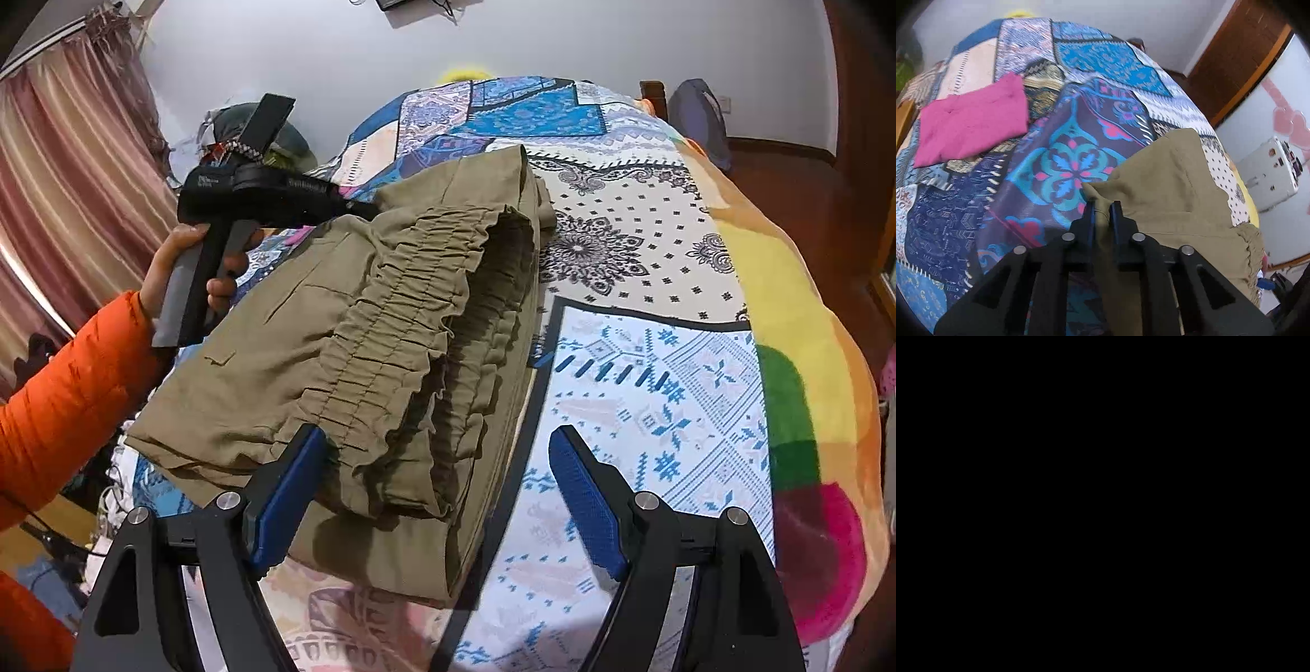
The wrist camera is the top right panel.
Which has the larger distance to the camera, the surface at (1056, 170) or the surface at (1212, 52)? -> surface at (1212, 52)
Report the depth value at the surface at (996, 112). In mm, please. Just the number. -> 209
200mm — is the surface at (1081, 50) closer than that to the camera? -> nope
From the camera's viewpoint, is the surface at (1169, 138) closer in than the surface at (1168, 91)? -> yep
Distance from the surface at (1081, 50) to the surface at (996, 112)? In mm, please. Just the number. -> 286
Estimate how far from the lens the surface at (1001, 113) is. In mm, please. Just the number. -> 208
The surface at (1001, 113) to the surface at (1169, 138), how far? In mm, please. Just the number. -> 248
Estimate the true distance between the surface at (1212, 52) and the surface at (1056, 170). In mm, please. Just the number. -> 2304
